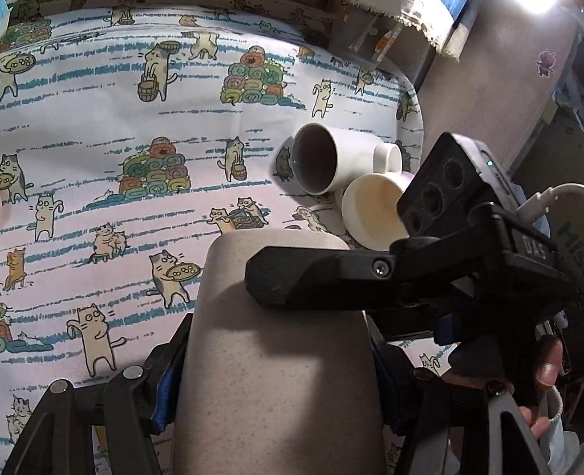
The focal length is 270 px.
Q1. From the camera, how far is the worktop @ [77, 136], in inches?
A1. About 7 in.

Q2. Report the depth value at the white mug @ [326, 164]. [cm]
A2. About 33 cm.

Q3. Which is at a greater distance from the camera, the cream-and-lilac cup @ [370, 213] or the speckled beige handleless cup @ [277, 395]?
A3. The cream-and-lilac cup.

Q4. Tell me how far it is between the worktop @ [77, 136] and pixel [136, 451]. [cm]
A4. About 23 cm.

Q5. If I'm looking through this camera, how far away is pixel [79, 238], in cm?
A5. About 18 cm.

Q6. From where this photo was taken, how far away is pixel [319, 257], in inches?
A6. About 3 in.

